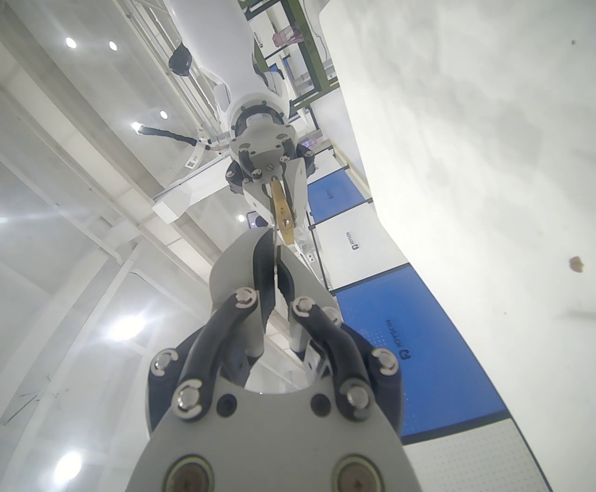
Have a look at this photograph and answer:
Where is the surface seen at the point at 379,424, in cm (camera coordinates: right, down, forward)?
(2.4, 4.4, 5.3)

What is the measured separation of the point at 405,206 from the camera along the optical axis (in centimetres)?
45.8

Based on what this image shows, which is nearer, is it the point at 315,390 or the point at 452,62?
the point at 315,390

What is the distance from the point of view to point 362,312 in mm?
2335

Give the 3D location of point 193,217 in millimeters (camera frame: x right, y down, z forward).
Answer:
(-1846, -640, 4650)

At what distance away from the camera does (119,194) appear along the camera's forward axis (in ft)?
11.484

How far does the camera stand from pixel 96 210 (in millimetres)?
3209

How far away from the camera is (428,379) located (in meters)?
1.689

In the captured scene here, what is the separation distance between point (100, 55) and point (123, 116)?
0.974m

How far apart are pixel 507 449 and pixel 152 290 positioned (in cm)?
424.1

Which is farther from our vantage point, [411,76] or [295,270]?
[411,76]

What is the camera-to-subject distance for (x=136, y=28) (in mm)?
3492

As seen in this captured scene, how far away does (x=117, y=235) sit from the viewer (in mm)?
3362

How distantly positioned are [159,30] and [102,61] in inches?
45.63

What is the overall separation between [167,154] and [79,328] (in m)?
3.290

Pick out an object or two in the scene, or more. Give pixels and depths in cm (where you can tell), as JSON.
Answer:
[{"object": "lock", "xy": [282, 215], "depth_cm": 16.4}, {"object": "counter", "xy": [465, 140], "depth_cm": 20.9}, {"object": "small brown crumb", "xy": [577, 263]}, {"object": "key", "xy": [275, 241]}]

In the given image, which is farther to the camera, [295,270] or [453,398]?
[453,398]

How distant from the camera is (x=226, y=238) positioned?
17.172 ft
